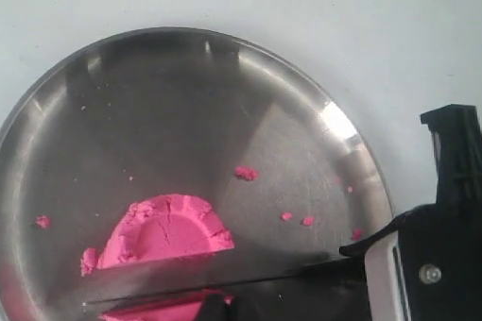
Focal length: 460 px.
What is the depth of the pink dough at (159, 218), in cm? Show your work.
Physical size: about 3.4 cm
Opposite edges: (157, 196), (165, 258)
Size in pixels = sqrt((165 - 157)^2 + (258 - 196)^2) = 63 px
Depth = focal length * physical size / size in pixels = 460 * 3.4 / 63 = 24.8 cm
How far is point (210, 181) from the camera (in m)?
0.302
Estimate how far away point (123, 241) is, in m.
0.238
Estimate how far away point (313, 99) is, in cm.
33.8
